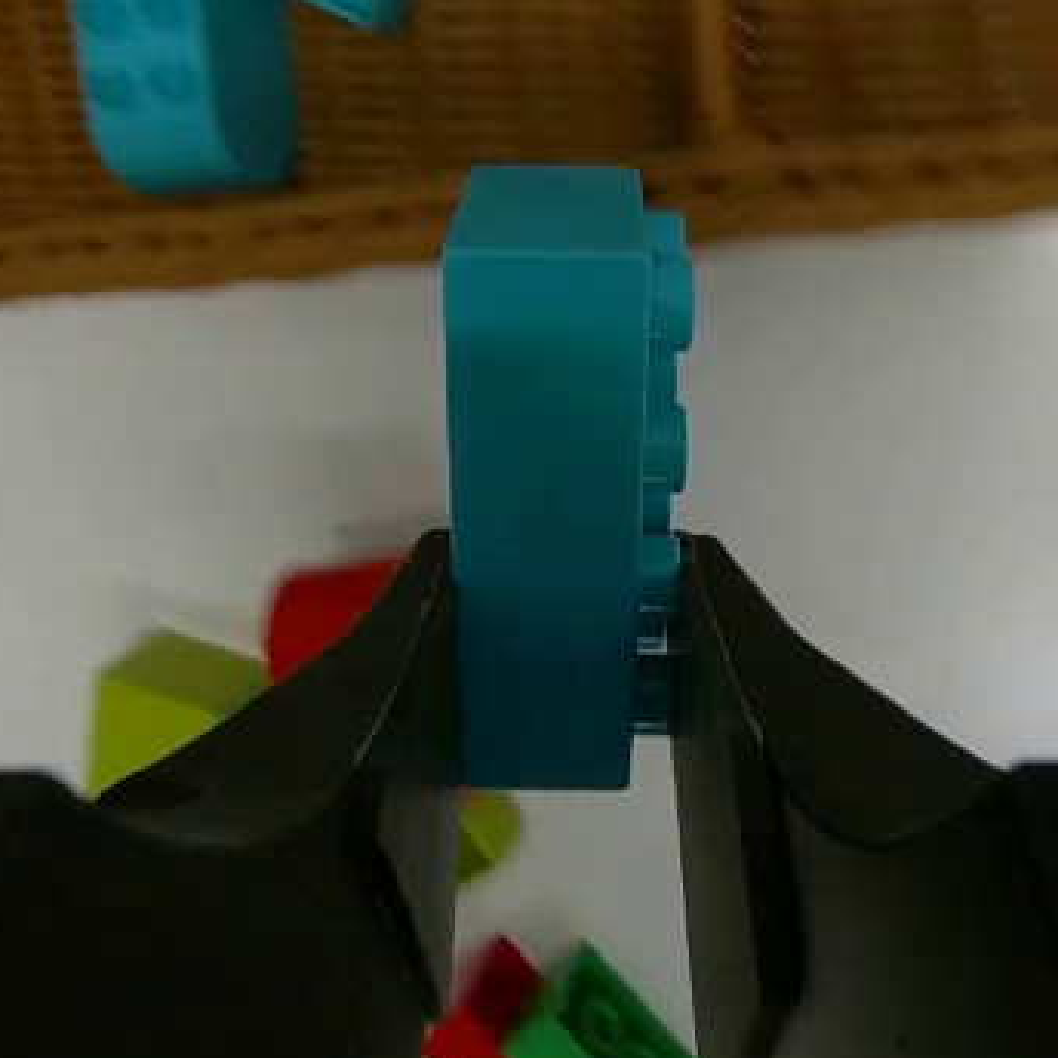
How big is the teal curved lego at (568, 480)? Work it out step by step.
Real size ≈ 6.7 cm
Edge pixels: (568, 167), (568, 788)
Size in the image = 788 - 167 = 621 px
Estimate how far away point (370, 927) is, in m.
0.07
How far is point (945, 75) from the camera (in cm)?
25.5
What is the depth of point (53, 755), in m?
0.37
